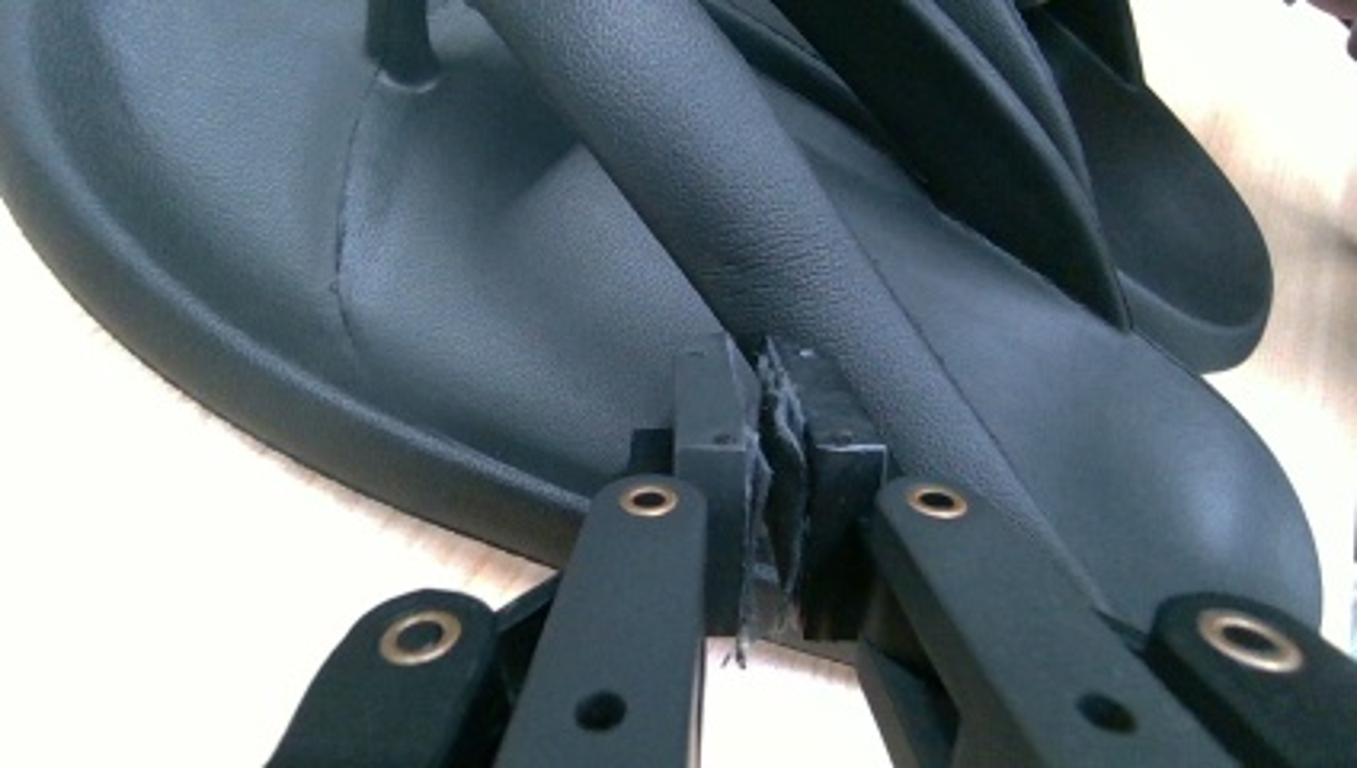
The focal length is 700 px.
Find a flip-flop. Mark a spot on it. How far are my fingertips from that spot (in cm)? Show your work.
Where the fingertips would meet: at (740, 396), depth ≈ 11.2 cm
Flip-flop: at (356, 244), depth ≈ 10.7 cm
Forward = object depth - fingertip depth = 10.7 - 11.2 = -0.5 cm
Right of the fingertips ≈ -6.0 cm
Down from the fingertips ≈ -2.4 cm
Straight-line distance = √(forward² + right² + down²) = √((-0.5)² + (-6.0)² + (-2.4)²) = 6.5 cm
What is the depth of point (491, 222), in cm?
13.5
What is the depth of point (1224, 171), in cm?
26.3
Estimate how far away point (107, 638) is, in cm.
9.7
